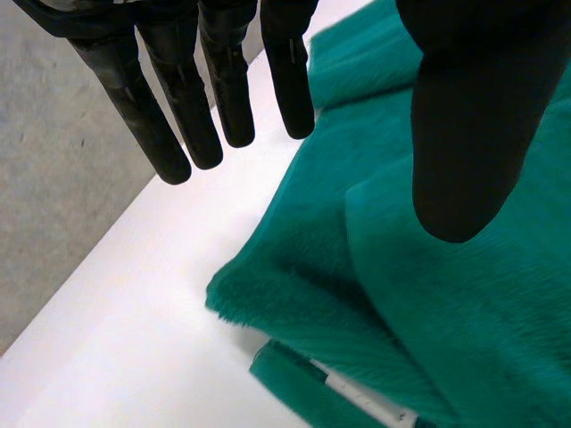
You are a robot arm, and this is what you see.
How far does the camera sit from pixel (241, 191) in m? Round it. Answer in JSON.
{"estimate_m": 0.36}
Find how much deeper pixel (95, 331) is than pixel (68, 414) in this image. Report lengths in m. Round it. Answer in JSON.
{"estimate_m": 0.06}
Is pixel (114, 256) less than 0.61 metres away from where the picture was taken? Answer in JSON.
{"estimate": true}
